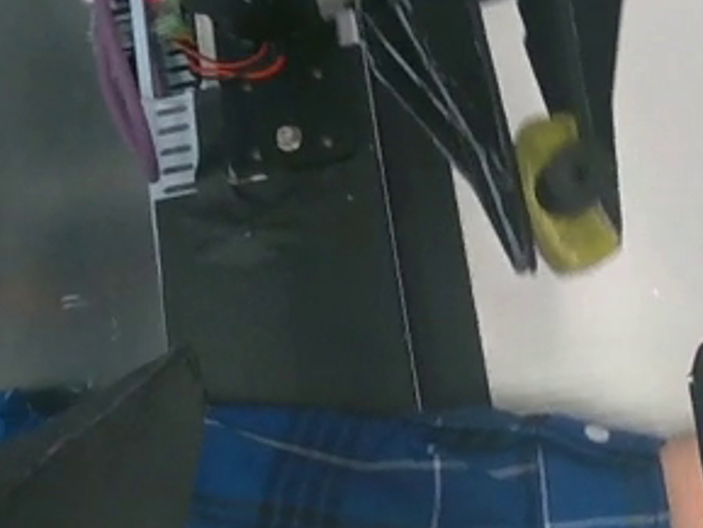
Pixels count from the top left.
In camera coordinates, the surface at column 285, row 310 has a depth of 51.1 cm.
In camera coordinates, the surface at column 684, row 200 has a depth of 48.7 cm.
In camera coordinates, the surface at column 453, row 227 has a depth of 50.8 cm.
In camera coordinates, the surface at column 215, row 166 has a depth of 53.1 cm.
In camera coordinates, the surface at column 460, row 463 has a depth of 45.1 cm.
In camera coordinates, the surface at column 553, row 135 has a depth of 23.5 cm.
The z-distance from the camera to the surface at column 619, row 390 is 47.7 cm.
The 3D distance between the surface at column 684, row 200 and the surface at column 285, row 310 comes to 22.0 cm.
